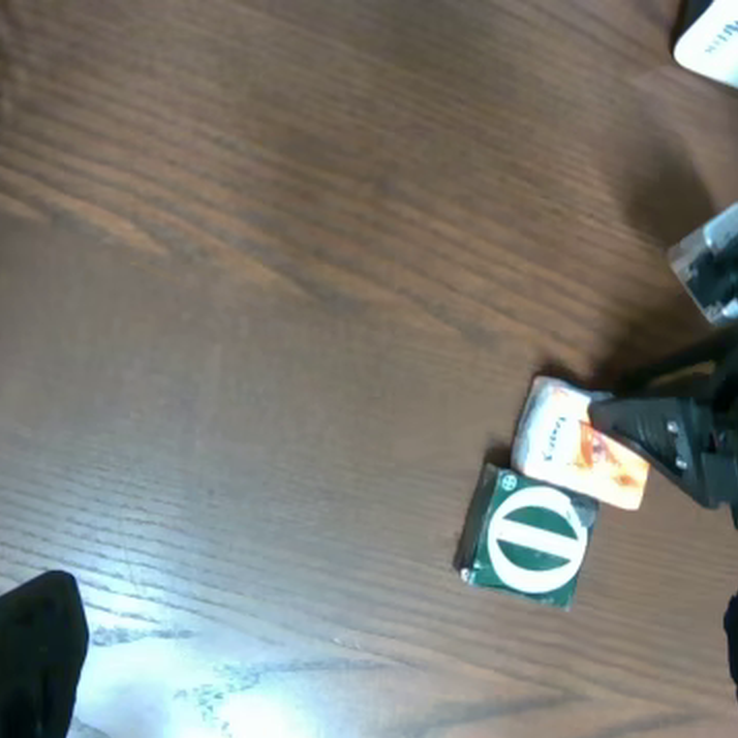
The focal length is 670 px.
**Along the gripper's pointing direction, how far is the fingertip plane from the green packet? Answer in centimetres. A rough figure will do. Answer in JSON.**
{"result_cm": 21}

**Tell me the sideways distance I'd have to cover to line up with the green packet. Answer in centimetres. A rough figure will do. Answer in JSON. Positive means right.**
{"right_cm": 7}

